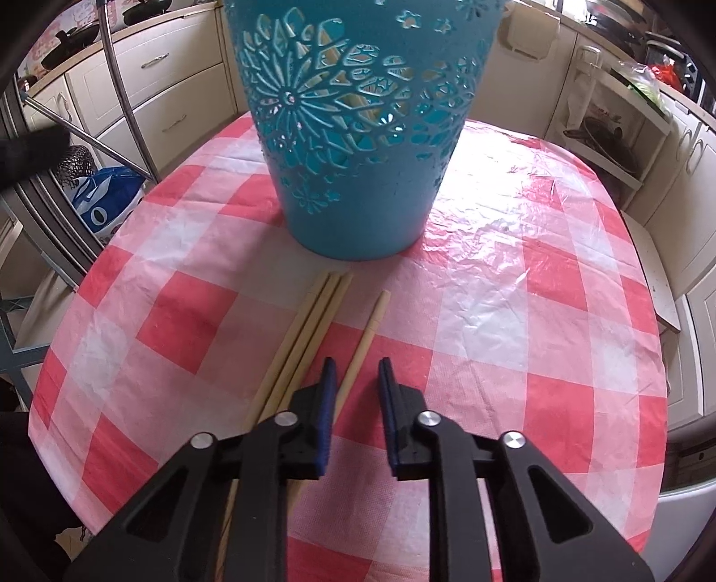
How far does the point at 491,169 lie from the point of view of this shot? Report lengths in centimeters.
22.1 cm
Checking: how far is the point at 154,362 from my camera right now? Report lengths in centimeters.
12.3 cm
Which object has the greater depth, the point at 407,353 or the point at 398,401?
The point at 407,353
Of the point at 382,187 and the point at 460,441, is the latter farther from the camera? Yes or no?
No
What's the camera depth reading for the point at 468,344? Report lengths in centimeters.
13.6 cm
Taking depth into account, what's the distance between the point at 154,362 and the point at 460,441? Report lengths in centimeters.
15.7 cm
